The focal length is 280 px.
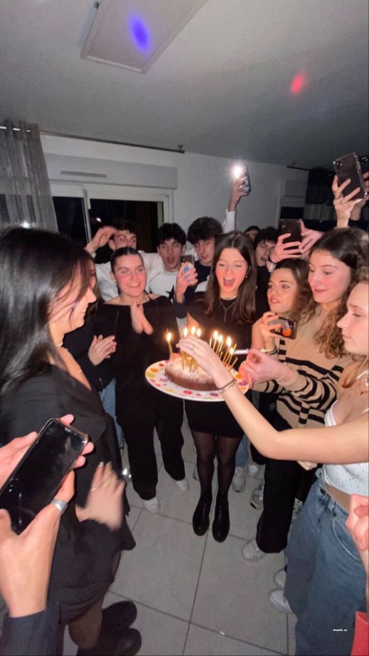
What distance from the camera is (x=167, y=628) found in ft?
4.90

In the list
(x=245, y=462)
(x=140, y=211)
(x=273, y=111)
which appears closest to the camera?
(x=245, y=462)

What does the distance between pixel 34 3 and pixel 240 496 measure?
11.7 ft

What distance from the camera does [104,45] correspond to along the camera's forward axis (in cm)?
186

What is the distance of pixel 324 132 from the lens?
171 inches

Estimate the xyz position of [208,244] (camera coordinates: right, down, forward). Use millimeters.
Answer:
(280, -975, 3203)

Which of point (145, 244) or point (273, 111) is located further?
point (145, 244)

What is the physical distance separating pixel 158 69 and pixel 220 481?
333 cm

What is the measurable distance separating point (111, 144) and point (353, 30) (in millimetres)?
3658

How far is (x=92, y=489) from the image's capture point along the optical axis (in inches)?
41.9

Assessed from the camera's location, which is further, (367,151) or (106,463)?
(367,151)

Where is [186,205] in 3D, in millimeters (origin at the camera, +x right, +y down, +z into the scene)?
(47, -2665, 5984)

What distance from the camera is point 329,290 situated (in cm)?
136

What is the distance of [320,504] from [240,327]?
1.14 metres

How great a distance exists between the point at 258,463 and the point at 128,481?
123 centimetres

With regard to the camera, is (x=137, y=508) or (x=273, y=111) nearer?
(x=137, y=508)

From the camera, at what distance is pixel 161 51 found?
78.2 inches

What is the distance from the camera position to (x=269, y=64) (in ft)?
7.50

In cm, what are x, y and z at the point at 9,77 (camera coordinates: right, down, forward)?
(-150, -214, 235)

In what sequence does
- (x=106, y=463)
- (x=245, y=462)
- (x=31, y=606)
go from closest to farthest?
(x=31, y=606)
(x=106, y=463)
(x=245, y=462)

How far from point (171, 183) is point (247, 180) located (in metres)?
3.13

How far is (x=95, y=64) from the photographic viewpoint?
2.13 metres

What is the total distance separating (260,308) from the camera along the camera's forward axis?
215 centimetres
